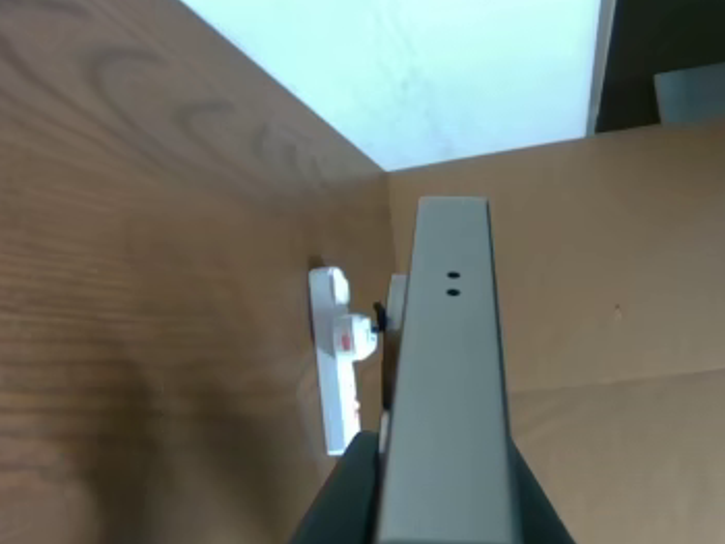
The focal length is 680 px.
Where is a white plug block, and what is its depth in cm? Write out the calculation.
Location: (342, 331)
Edge pixels: (318, 362), (368, 357)
Apparent size = sqrt((368 - 318)**2 + (362 - 357)**2) = 50 px
Physical size ~ 5.7 cm
Distance from the camera = focal length * physical size / apparent size = 680 * 5.7 / 50 = 77.5 cm
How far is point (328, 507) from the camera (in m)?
0.07
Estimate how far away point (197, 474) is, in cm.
48.3
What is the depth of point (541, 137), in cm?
113.3
